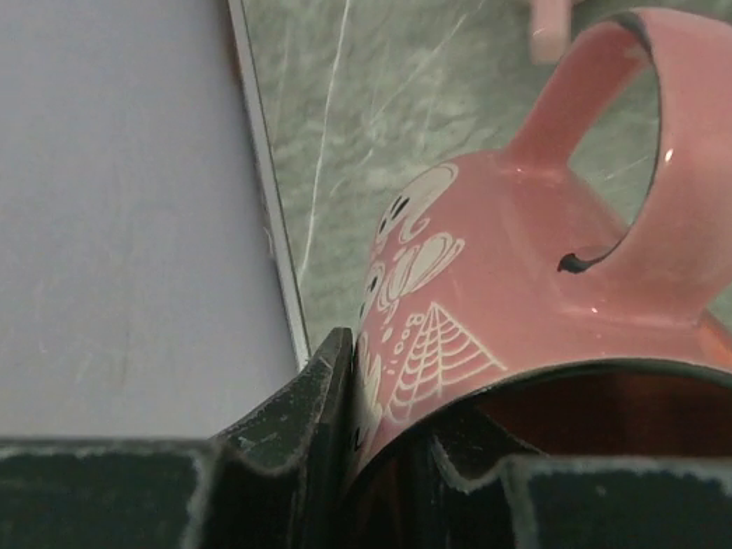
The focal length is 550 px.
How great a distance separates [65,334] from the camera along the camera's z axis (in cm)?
28.1

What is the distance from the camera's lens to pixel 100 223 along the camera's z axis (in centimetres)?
30.9

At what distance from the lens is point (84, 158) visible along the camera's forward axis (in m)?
0.306

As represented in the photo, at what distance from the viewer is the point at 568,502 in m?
0.035

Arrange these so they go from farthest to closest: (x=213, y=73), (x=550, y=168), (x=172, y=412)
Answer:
1. (x=213, y=73)
2. (x=172, y=412)
3. (x=550, y=168)

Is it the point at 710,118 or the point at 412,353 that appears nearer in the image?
the point at 710,118

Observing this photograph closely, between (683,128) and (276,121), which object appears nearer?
(683,128)

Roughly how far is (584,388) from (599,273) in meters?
0.049

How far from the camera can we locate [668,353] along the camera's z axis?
7.8 centimetres

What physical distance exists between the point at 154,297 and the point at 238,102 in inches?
7.62

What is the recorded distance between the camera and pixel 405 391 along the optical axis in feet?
0.302

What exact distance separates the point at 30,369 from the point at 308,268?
0.201 m

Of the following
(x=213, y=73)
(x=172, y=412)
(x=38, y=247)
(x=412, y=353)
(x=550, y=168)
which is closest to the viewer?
(x=412, y=353)

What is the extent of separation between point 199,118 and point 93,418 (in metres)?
0.221

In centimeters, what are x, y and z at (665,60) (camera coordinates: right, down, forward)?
(4.1, -2.9, 7.4)

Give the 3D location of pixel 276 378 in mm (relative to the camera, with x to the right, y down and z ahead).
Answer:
(-72, 84, 446)

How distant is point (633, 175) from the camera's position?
0.330 m

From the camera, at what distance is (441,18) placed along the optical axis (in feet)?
1.165

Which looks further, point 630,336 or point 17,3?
point 17,3

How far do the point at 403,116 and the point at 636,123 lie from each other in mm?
147

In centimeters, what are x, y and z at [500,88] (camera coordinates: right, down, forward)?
(8.7, -12.0, 34.9)

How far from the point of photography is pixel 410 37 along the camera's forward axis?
0.364 metres

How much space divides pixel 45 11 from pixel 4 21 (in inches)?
1.07
